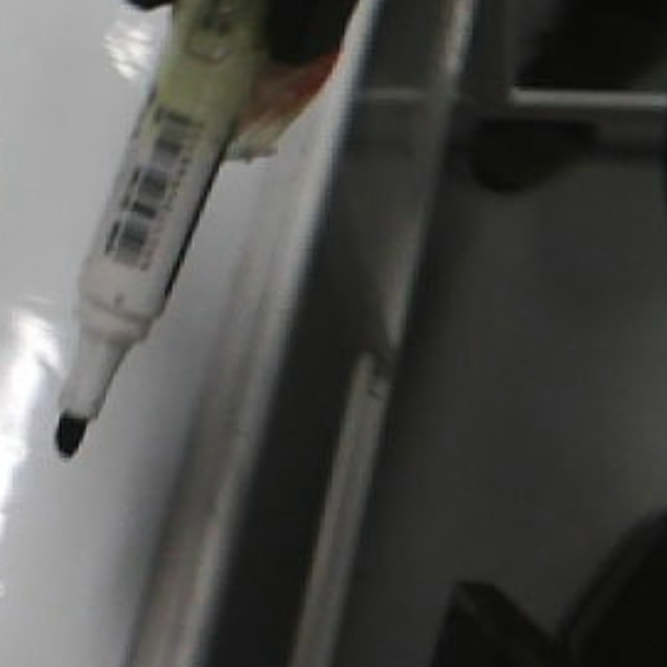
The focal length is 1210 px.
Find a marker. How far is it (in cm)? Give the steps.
Location: (215, 62)
Edge pixels: (147, 103), (235, 134)
Span in pixels = √((235 - 147)² + (134 - 103)²) = 93 px
Physical span ≈ 1.4 cm
Depth = focal length × physical span / span in pixels = 1210 × 1.4 / 93 = 18.2 cm
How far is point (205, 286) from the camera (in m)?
0.32
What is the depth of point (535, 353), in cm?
132.1
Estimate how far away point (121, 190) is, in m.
0.18
